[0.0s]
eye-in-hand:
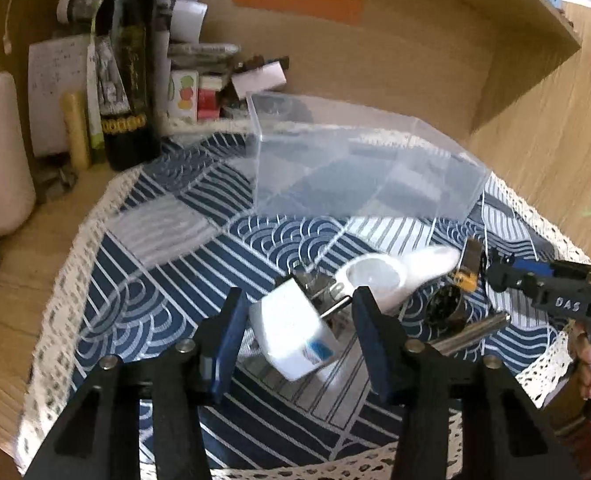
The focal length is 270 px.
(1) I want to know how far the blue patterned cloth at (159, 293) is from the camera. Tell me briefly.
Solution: The depth is 14.6 cm.
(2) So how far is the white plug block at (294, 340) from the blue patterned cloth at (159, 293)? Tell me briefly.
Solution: It comes to 9.0 cm.
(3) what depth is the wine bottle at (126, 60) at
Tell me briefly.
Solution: 18.2 cm.
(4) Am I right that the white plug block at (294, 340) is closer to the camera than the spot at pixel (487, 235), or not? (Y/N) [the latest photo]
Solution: Y.
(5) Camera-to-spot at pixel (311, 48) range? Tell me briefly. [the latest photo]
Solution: The spot at pixel (311, 48) sits about 35.4 cm away.
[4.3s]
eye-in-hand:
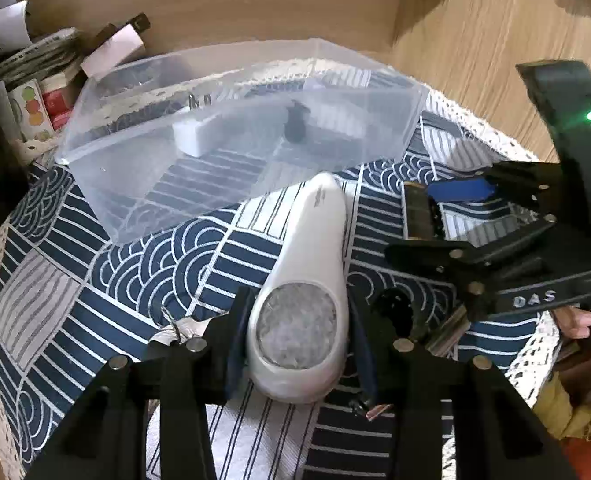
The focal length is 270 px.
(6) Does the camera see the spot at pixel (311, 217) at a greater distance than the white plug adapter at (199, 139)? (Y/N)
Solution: Y.
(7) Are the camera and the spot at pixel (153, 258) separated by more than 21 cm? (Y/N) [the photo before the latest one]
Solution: N.
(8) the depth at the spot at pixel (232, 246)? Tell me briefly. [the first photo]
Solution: 19.5 cm.
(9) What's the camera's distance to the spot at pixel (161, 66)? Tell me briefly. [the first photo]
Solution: Somewhere near 23.7 cm.
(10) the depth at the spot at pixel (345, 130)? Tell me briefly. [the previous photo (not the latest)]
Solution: I'd estimate 38.0 cm.
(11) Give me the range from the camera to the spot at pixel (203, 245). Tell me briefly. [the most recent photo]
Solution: The spot at pixel (203, 245) sits about 15.4 cm away.
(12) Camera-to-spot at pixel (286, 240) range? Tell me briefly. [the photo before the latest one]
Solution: Somewhere near 21.0 cm.
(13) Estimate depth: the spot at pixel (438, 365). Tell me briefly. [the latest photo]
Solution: Close to 7.0 cm.
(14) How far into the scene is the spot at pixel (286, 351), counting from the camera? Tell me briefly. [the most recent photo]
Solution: Approximately 9.0 cm.
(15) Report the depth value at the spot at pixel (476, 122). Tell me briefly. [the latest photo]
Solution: It's about 31.4 cm away.
